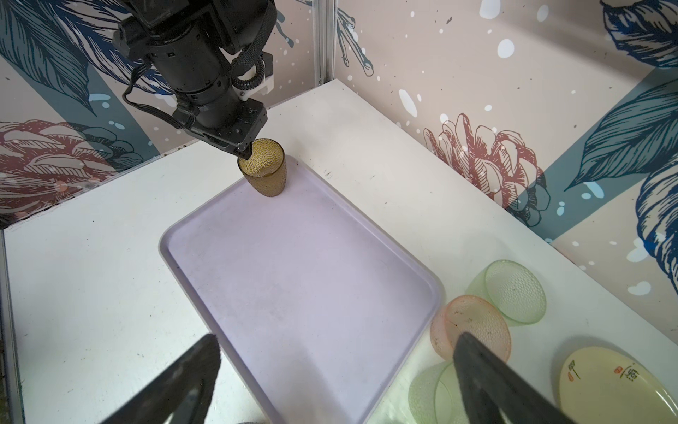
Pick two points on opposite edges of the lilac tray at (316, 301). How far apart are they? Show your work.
True size ≈ 38.6 cm
Opposite edges: (239, 180), (382, 393)
Size in pixels = sqrt((382 - 239)^2 + (393 - 180)^2) = 257 px
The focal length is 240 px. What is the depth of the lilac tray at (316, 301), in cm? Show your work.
Depth = focal length * true size / size in pixels = 240 * 38.6 / 257 = 36.0 cm
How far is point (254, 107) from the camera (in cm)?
30.5
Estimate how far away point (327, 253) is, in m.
0.385
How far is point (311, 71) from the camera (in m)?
0.664
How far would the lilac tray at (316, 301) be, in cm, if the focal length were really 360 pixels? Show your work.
Depth = focal length * true size / size in pixels = 360 * 38.6 / 257 = 54.1 cm
